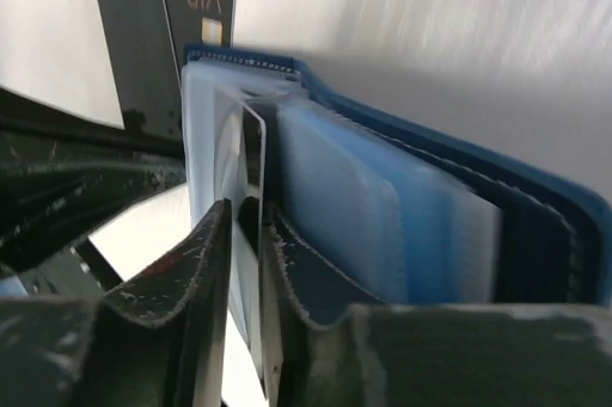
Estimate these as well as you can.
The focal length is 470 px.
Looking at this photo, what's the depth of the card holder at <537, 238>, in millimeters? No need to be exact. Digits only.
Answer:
98
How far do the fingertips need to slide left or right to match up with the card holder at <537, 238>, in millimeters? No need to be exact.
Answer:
63 right
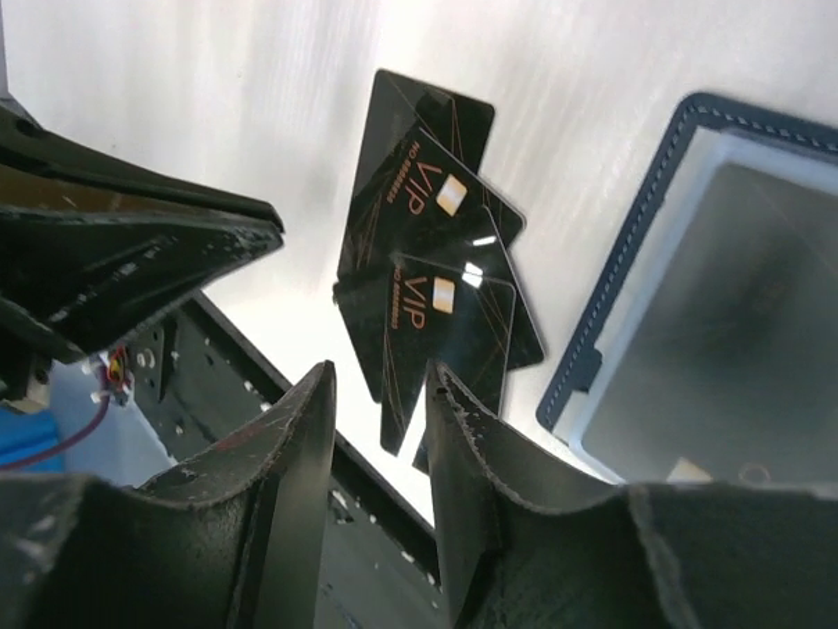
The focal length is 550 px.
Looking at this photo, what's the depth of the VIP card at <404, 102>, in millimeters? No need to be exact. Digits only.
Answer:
187
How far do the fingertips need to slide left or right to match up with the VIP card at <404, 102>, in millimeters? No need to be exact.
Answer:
8 right
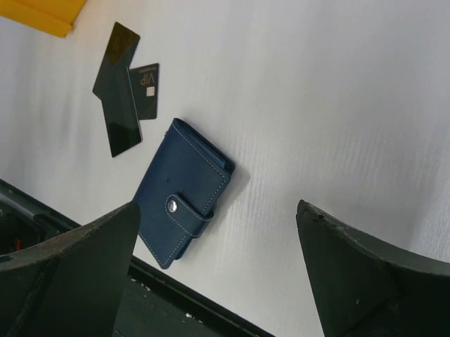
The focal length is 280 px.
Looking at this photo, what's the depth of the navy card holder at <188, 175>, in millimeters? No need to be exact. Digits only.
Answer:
218
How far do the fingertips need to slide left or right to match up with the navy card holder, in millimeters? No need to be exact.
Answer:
25 left
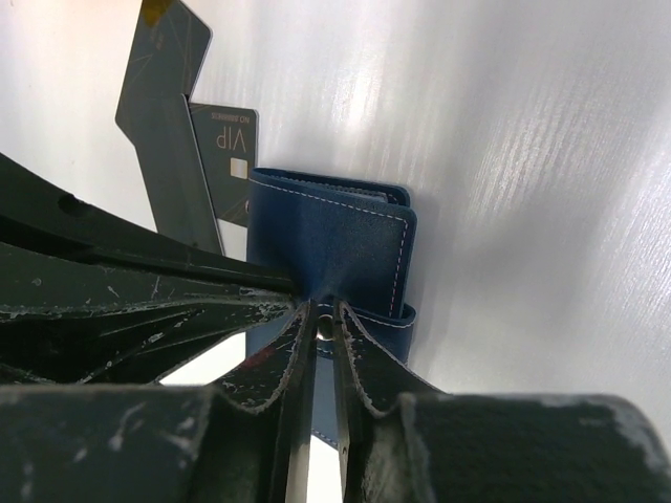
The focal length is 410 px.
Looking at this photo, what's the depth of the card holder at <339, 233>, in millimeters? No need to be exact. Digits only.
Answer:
150
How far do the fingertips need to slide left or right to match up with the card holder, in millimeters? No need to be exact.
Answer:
5 right
